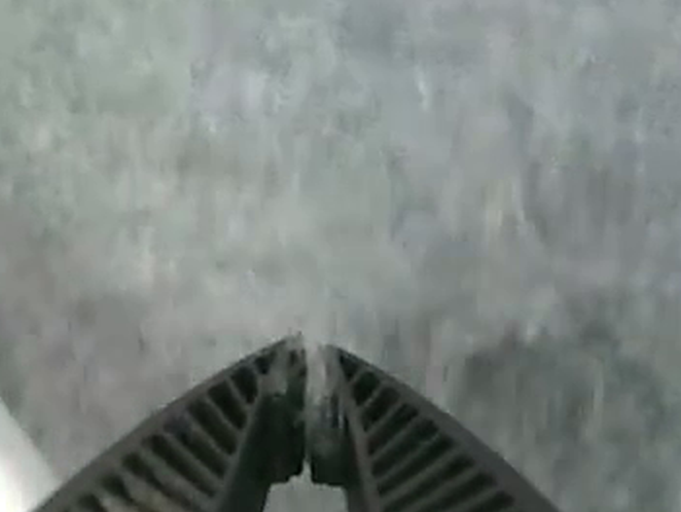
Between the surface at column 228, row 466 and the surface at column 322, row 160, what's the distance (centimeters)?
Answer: 9.1 centimeters
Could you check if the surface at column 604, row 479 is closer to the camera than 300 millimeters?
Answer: Yep
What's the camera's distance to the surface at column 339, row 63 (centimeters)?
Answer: 19.2 centimeters
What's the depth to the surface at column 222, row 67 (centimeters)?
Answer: 19.3 centimeters
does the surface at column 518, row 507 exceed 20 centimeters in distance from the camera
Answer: Nope
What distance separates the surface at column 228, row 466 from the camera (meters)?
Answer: 0.105 meters
